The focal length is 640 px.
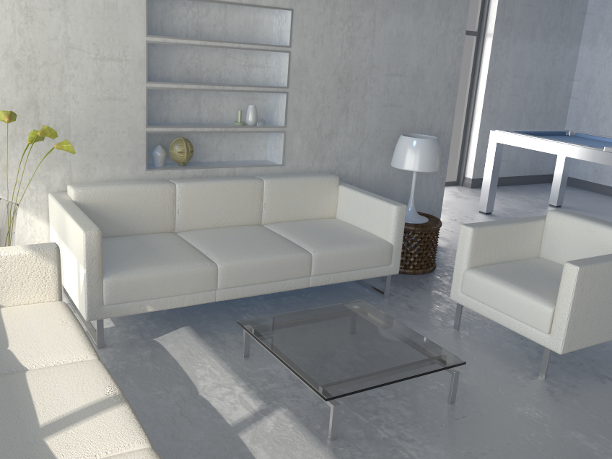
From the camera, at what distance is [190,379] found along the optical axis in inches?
111

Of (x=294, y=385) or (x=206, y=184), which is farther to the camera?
(x=206, y=184)

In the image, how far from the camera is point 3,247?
8.43 ft

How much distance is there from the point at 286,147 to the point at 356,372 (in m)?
2.02

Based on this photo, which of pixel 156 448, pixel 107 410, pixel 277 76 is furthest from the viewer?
pixel 277 76

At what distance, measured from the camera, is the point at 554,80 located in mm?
7875

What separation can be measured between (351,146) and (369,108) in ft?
0.96

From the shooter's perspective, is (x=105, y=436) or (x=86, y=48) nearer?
(x=105, y=436)

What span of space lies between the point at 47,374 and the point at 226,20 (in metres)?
2.67

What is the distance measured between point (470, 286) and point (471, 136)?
4490 mm

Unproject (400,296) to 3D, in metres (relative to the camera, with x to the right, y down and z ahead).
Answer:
(0.59, 0.42, 3.99)

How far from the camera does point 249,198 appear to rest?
393 cm

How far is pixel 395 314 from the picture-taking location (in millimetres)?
3718

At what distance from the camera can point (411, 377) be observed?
8.56 ft

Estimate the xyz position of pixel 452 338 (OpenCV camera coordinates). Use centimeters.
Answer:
(79, 59, 345)

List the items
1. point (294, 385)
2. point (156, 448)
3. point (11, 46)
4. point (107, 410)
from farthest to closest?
point (11, 46)
point (294, 385)
point (156, 448)
point (107, 410)

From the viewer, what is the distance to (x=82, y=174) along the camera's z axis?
3.60 metres

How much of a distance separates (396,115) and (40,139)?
8.16 feet

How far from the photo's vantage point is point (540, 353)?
335 cm

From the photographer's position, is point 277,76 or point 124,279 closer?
point 124,279

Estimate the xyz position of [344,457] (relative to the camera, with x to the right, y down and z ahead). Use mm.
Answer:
(144, 846, 2363)

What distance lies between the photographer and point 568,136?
6.51 meters

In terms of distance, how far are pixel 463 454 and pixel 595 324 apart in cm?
109
